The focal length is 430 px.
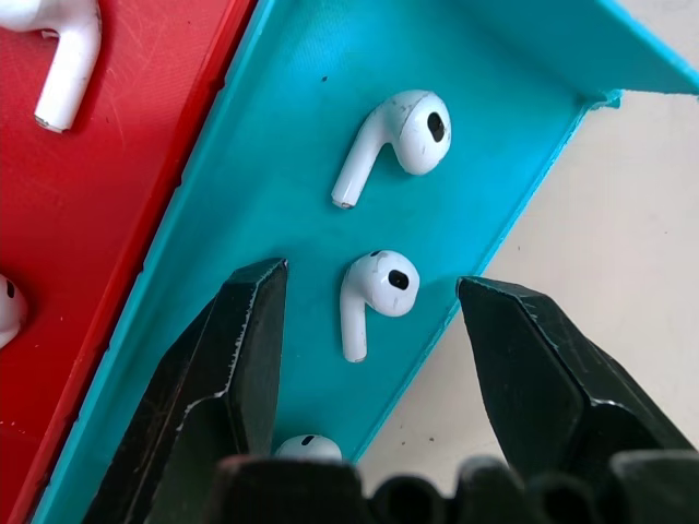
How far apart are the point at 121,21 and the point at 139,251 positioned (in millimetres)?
47

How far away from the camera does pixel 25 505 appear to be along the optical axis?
0.081 metres

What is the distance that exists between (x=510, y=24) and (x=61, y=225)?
103 mm

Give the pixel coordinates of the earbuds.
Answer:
(377, 293)

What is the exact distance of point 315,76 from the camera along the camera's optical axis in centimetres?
9.1

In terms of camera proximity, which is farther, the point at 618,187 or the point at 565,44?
the point at 618,187

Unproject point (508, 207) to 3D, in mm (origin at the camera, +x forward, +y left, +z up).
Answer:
(106, -40, 13)

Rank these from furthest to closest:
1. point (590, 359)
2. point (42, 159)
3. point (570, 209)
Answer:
point (570, 209), point (42, 159), point (590, 359)

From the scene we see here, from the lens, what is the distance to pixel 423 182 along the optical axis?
3.95 inches

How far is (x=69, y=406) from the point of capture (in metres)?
0.075

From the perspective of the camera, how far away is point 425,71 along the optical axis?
0.094m

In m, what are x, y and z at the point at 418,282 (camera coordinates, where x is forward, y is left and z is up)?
(0.100, -0.017, -0.005)

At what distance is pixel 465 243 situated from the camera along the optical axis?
107 millimetres

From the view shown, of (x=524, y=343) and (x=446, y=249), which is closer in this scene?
(x=524, y=343)

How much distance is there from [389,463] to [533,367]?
0.226 ft

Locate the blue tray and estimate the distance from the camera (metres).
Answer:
[285, 186], 0.096 metres

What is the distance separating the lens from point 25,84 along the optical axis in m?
0.083

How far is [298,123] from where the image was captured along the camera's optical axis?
0.305 feet

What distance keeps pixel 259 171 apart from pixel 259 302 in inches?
1.19
